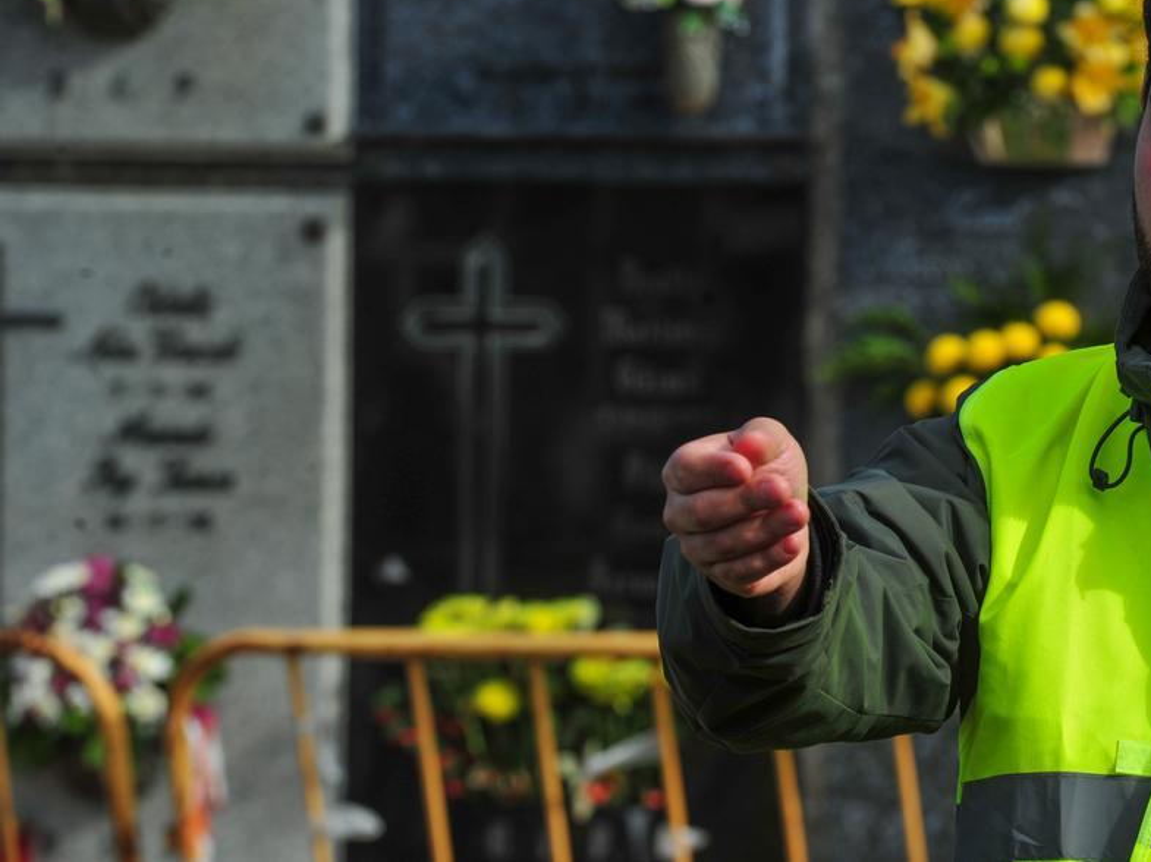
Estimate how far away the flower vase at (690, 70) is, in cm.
1203.1
